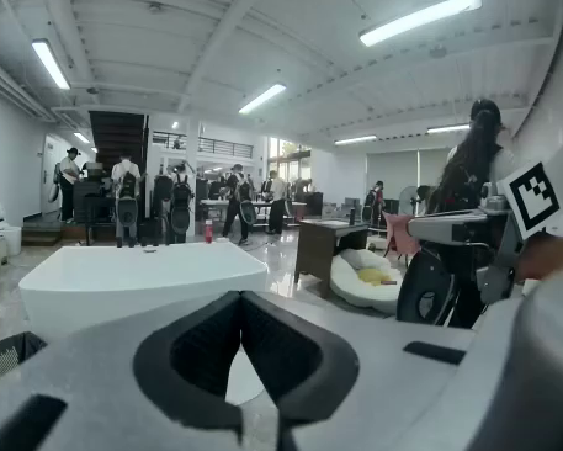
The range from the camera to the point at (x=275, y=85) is 212 centimeters.
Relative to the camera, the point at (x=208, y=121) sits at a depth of 348 centimeters.
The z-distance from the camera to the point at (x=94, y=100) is 176 centimeters.
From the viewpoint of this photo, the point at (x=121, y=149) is 312 centimeters away.
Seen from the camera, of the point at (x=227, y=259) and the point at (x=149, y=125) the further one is the point at (x=149, y=125).
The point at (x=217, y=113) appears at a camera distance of 355 centimeters.
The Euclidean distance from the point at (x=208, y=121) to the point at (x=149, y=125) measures 162 centimeters.
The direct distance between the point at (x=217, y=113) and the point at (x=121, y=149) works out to 254 centimeters.
